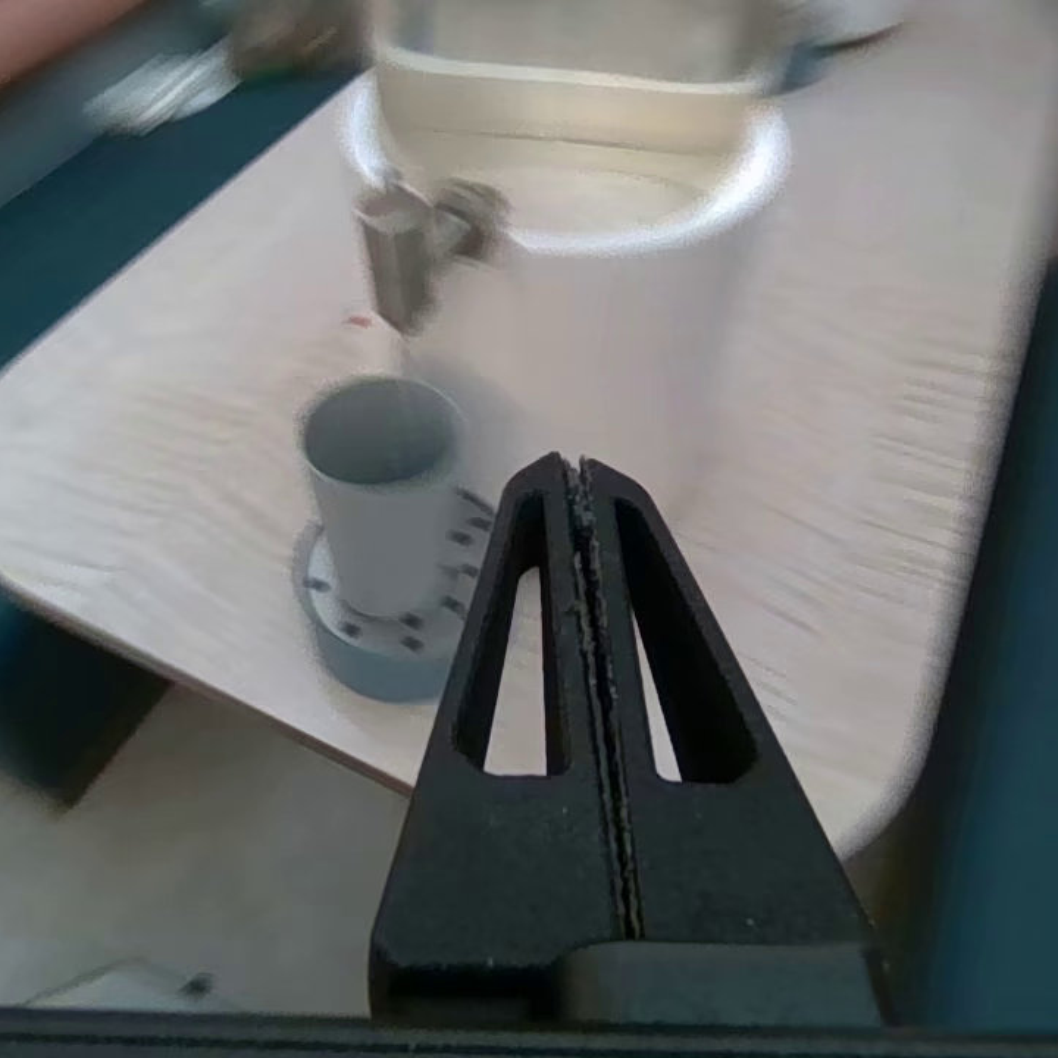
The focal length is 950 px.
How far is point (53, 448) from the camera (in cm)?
64.1
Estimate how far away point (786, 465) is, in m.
0.632
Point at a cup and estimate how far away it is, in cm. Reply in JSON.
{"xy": [379, 431], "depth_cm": 47.0}
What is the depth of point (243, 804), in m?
1.239
